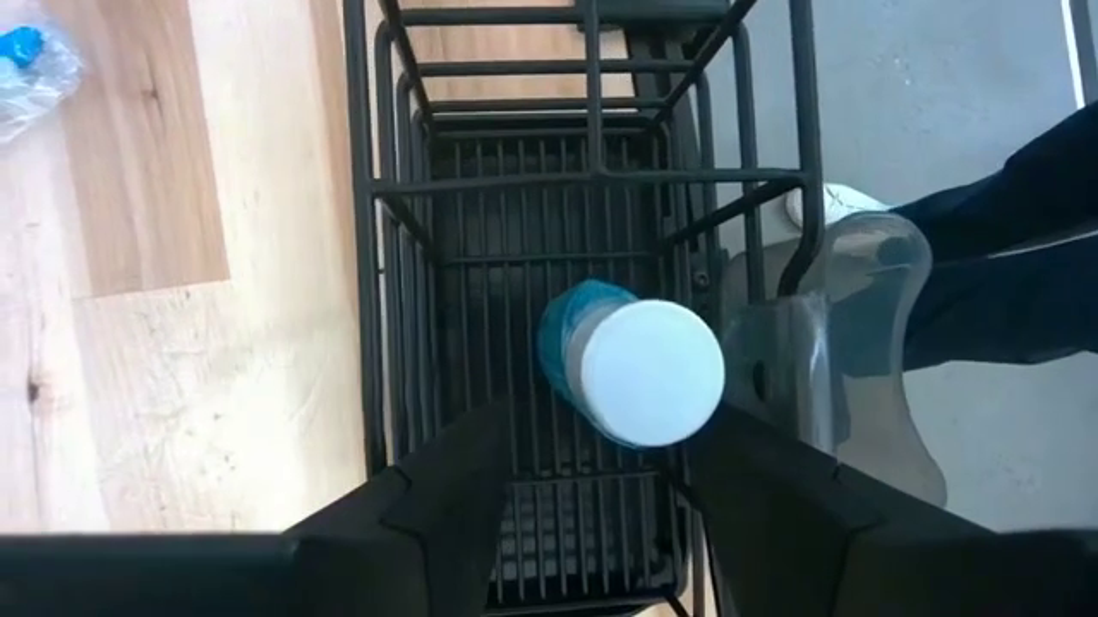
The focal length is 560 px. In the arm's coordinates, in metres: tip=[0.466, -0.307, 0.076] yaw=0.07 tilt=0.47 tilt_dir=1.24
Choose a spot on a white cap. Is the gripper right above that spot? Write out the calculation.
White cap: pixel (633, 371)
Spot straight below the gripper: (603, 410)
Offset right in the image: about -0.003 m
Offset up in the image: about 0.009 m
Image right, in the arm's axes = (cos(yaw), sin(yaw)) = (cos(0.07), sin(0.07)) = (0.998, 0.070)
Image up, in the arm's axes = (-sin(yaw), cos(yaw)) = (-0.070, 0.998)
Move = offset right * image right + offset up * image up = -0.003 * (0.998, 0.070) + 0.009 * (-0.070, 0.998) = (-0.004, 0.009) m
Target = tip + move = (0.466, -0.307) + (-0.004, 0.009) = (0.462, -0.298) m
Distance to move = sqrt((-0.004)^2 + 0.009^2) = 0.010 m
Lined up (within 0.02 m)? 0.010 < 0.02, so yes
